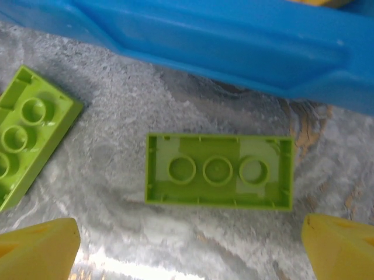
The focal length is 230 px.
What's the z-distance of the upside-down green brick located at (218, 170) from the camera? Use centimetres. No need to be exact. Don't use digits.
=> ten centimetres
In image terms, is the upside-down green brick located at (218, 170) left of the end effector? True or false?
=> false
